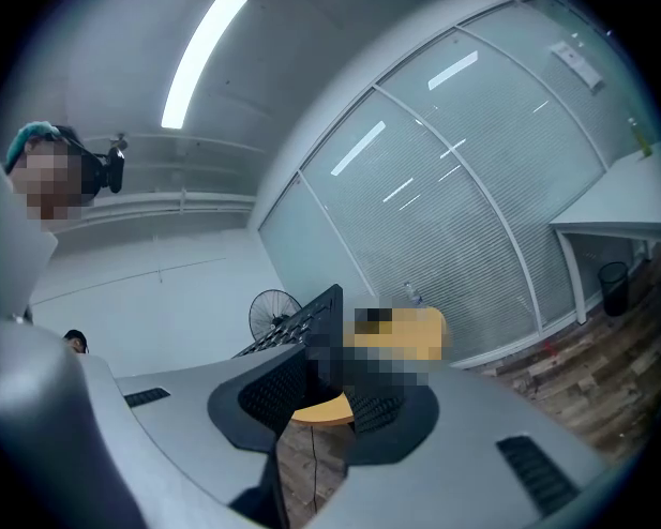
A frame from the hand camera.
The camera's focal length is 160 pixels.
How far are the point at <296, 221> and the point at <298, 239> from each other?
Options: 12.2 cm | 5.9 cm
12.2 cm
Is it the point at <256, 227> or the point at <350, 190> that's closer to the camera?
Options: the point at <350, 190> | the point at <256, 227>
the point at <350, 190>
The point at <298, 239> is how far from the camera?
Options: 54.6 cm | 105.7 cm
105.7 cm
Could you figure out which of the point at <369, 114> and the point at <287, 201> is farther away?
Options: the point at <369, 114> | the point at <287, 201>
the point at <287, 201>
